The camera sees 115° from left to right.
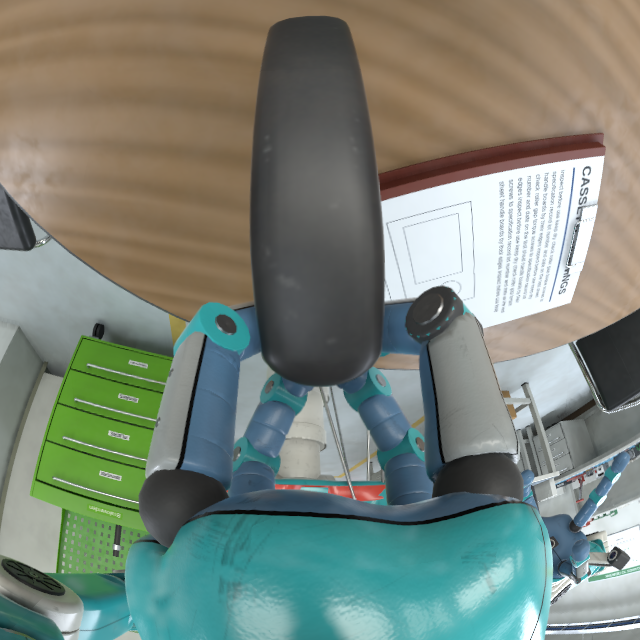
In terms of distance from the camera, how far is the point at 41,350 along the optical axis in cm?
164.8

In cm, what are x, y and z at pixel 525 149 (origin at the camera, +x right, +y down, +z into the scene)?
(16.3, -13.5, 19.1)

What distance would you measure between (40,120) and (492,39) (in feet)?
1.115

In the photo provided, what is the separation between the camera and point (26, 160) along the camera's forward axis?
170 millimetres

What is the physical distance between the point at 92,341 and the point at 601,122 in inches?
72.29

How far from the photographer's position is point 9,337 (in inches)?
53.56

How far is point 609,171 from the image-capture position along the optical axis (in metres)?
0.193

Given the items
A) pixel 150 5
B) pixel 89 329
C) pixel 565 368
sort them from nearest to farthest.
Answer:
pixel 150 5
pixel 89 329
pixel 565 368

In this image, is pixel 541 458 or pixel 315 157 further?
pixel 541 458

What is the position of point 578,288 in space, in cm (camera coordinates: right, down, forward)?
(33.3, -4.1, 31.7)

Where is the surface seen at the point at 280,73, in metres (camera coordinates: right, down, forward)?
(-0.012, -0.077, 0.079)

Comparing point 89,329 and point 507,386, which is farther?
point 507,386

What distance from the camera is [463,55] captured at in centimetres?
14.5

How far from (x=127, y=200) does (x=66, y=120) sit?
9.1cm

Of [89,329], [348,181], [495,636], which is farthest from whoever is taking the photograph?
[89,329]

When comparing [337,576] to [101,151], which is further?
[101,151]

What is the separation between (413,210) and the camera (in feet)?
0.754

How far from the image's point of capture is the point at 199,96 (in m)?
0.167

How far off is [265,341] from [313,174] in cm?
4.4

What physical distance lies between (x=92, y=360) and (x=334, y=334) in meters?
1.643

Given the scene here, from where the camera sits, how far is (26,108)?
0.446 ft

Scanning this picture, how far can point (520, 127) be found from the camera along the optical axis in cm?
18.0

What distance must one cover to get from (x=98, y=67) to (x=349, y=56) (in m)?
0.192
